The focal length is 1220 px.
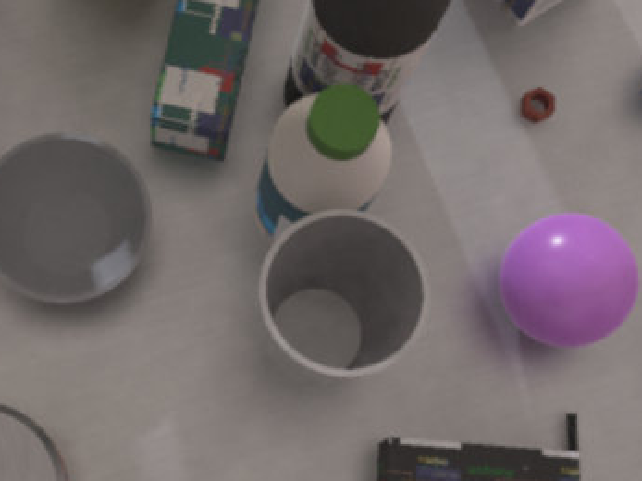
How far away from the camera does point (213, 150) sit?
2.075 feet

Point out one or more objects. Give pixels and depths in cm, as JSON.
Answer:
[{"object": "bowl", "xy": [61, 217], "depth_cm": 62.3}]

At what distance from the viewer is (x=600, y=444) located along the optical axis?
0.634 meters

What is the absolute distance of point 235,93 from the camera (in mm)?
610

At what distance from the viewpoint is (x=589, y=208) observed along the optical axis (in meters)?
0.668
